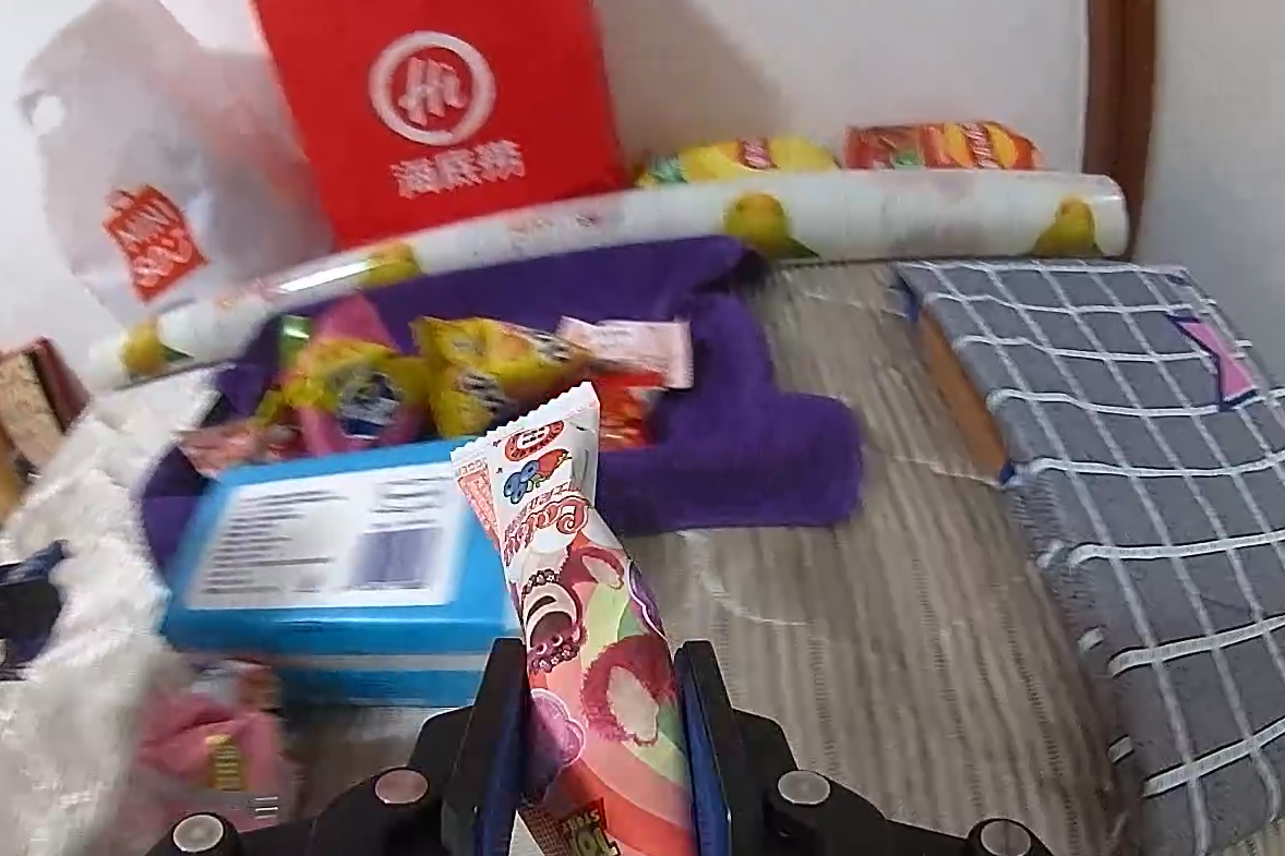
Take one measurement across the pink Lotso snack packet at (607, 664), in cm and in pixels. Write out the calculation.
Actual size ≈ 2.3 cm
Edges: (529, 680), (668, 653)
Size in the image = sqrt((668 - 529)^2 + (680 - 653)^2) = 142 px
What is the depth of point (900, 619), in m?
0.231
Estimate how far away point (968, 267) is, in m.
0.336
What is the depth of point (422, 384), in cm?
34.4
